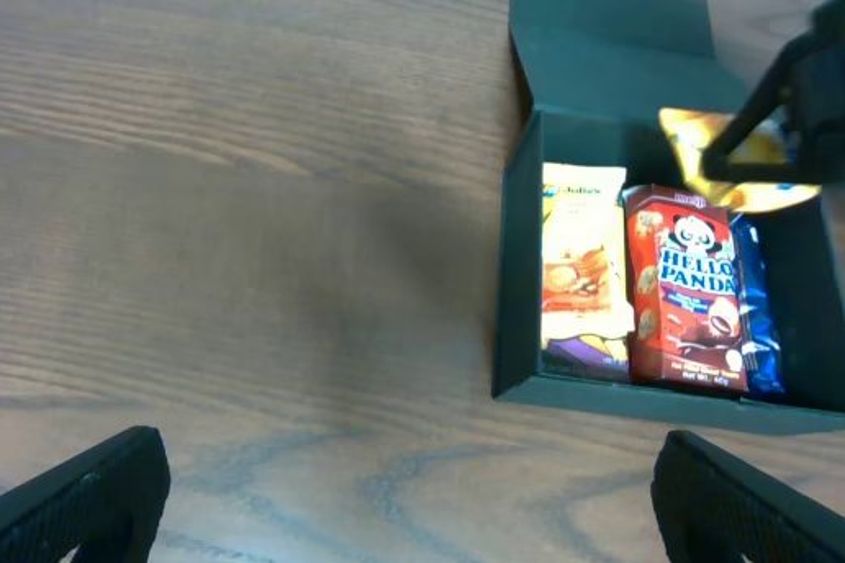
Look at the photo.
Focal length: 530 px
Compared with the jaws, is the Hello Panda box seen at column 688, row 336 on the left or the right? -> right
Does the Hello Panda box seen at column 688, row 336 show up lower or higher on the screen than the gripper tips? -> Higher
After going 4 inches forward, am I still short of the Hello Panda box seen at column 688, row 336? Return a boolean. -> True
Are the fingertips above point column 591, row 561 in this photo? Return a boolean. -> True
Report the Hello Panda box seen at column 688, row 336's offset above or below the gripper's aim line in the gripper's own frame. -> Down: 4.4 inches
